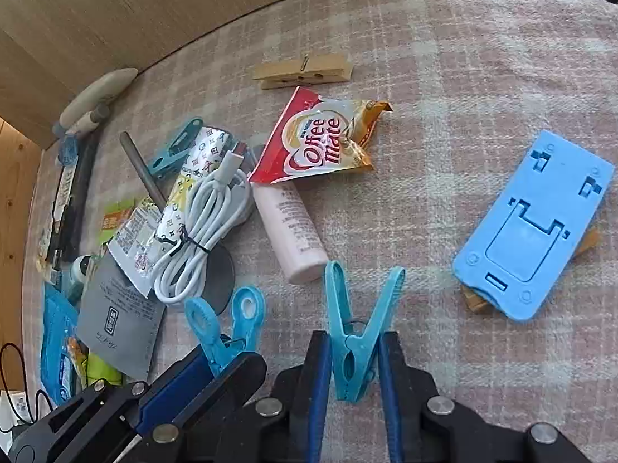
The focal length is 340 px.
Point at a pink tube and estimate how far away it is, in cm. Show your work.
Location: (292, 232)
Endpoints: (271, 185), (313, 281)
Span in pixels = √((313 − 271)² + (281 − 185)²) = 105 px
True span ≈ 4.6 cm
Depth = focal length × true span ÷ span in pixels = 340 × 4.6 ÷ 105 = 14.9 cm
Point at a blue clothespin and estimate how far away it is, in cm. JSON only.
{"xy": [354, 347], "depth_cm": 10.8}
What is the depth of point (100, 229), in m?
0.231
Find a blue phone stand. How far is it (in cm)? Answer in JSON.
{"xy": [532, 226], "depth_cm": 11.0}
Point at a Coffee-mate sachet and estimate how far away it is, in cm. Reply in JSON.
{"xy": [317, 140], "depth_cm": 14.5}
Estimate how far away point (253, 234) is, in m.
0.168
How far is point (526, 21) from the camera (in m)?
0.133
